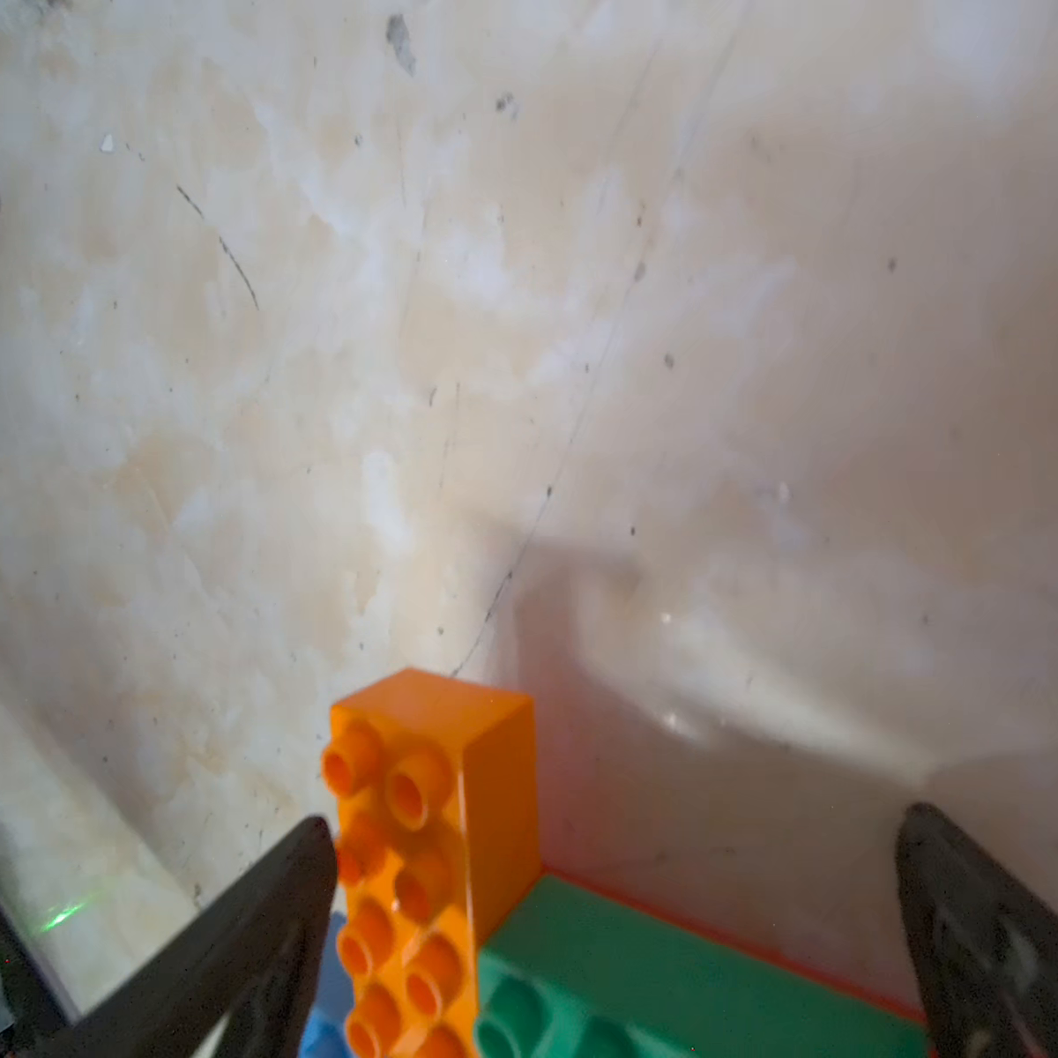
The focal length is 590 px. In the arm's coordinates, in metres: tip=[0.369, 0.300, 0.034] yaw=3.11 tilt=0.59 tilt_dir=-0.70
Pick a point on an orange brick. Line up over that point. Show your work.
Orange brick: pixel (428, 869)
Going straight down, the gripper lands at: (667, 779)
Offset right in the image ≈ -0.026 m
Offset up in the image ≈ -0.003 m
Image right, in the arm's axes = (cos(yaw), sin(yaw)) = (cos(3.11), sin(3.11)) = (-1.000, 0.032)
Image up, in the arm's axes = (-sin(yaw), cos(yaw)) = (-0.032, -1.000)
Move = offset right · image right + offset up · image up = -0.026 · (-1.000, 0.032) + (-0.003) · (-0.032, -1.000) = (0.026, 0.002) m
Target = tip + move = (0.369, 0.300) + (0.026, 0.002) = (0.395, 0.302) m
Distance to move = √(0.026² + 0.002²) = 0.026 m
Lined up before moving (within 0.02 m)? 0.026 ≥ 0.02, so no
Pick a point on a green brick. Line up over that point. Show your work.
Green brick: pixel (648, 972)
Going straight down, the gripper lands at: (667, 779)
Offset right in the image ≈ 0.007 m, after correcting for the viewing angle (in raw pixels, the point is left of the landing spot)
Offset up in the image ≈ -0.020 m
Image right, in the arm's axes = (cos(yaw), sin(yaw)) = (cos(3.11), sin(3.11)) = (-1.000, 0.032)
Image up, in the arm's axes = (-sin(yaw), cos(yaw)) = (-0.032, -1.000)
Move = offset right · image right + offset up · image up = 0.007 · (-1.000, 0.032) + (-0.020) · (-0.032, -1.000) = (-0.006, 0.020) m
Target = tip + move = (0.369, 0.300) + (-0.006, 0.020) = (0.363, 0.320) m
Distance to move = √((-0.006)² + 0.020²) = 0.021 m
Lined up before moving (within 0.02 m)? 0.021 ≥ 0.02, so no
